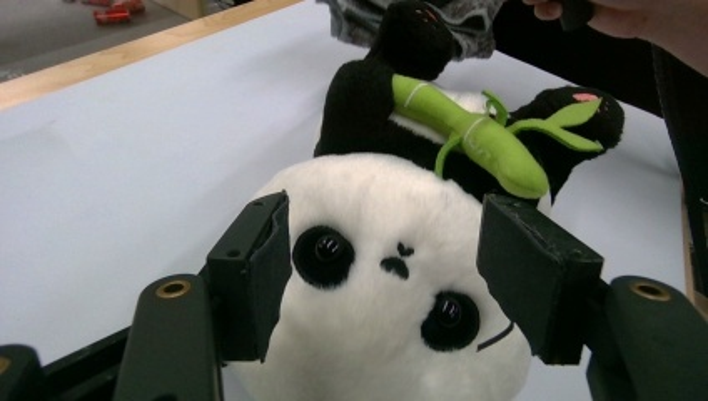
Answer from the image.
What depth does the camera see the point at [652, 258] at (meters)?

0.291 m.

Estimate the extra distance from the camera to the point at [152, 47] compared with the point at [670, 231]. Measure in meters.

0.085 m.

Which one is closer to the lens, the point at [212, 278] or the point at [161, 259], in this image?

The point at [212, 278].

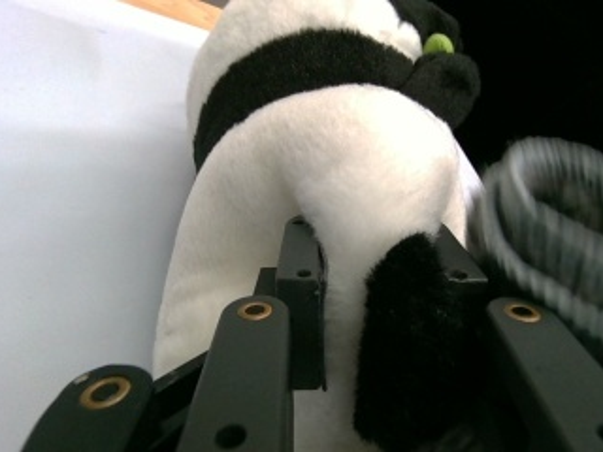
What depth does the camera see the plush panda at [325, 170] at (meters)?

0.096 m.

Estimate the extra distance from the camera to the point at [164, 57] compared with the point at [149, 264]. Measure in meters.

0.082 m.

Which one is closer to the lens, the point at [159, 191] or the point at [321, 279], in this image?

The point at [321, 279].

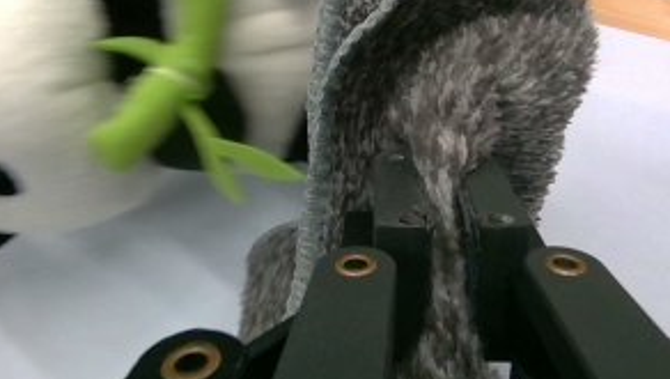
What depth does the camera see the green bamboo sprig at [180, 53] at (meters)?

0.168 m.

Which one is closer to the lens, the point at [593, 141] or the point at [182, 249], in this image?

The point at [593, 141].

